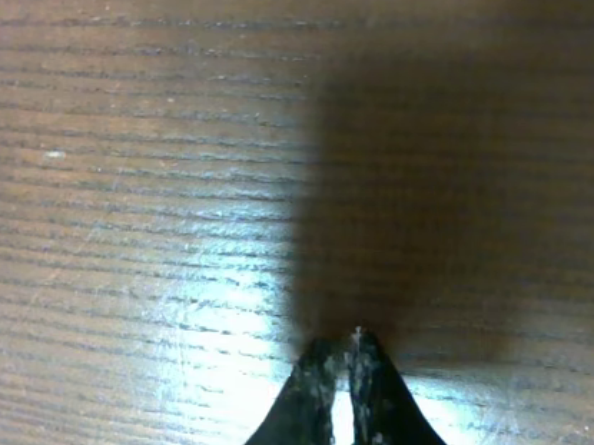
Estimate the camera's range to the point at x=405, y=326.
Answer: Around 9.3 cm.
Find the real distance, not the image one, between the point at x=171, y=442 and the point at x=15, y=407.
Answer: Around 4.3 cm.
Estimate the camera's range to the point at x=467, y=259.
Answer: Around 8.7 cm.
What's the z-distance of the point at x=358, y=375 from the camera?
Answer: Around 7.8 cm.
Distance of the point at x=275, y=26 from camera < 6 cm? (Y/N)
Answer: N.
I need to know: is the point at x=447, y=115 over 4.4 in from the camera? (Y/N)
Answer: N.
